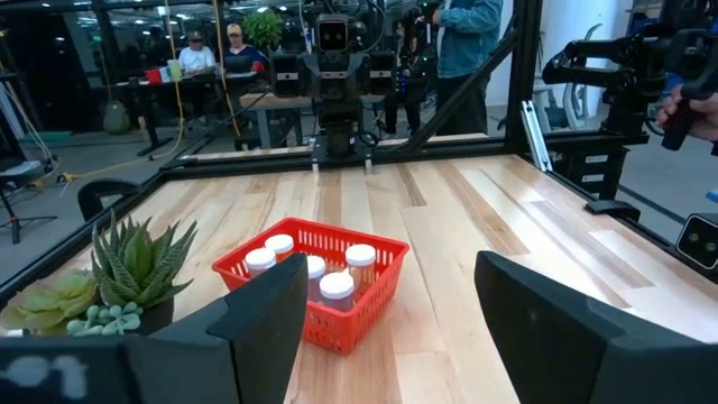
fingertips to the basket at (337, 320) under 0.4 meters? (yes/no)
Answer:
yes
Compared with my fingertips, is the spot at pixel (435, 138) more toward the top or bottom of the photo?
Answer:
top
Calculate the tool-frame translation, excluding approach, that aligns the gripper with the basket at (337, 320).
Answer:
0.029 meters to the left and 0.119 meters down
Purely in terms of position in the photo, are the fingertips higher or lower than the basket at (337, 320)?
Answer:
higher
